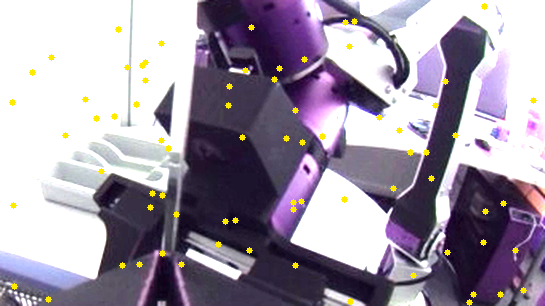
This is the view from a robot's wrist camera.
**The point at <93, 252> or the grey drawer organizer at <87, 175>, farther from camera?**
grey drawer organizer at <87, 175>

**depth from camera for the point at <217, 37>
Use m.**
0.165

